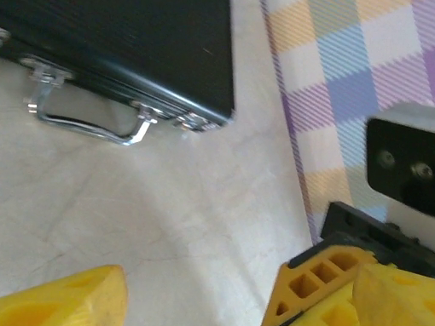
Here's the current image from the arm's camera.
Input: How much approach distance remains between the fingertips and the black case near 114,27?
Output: Still 20.9 cm.
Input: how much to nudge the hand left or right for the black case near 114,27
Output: Just about 9.5 cm to the left.
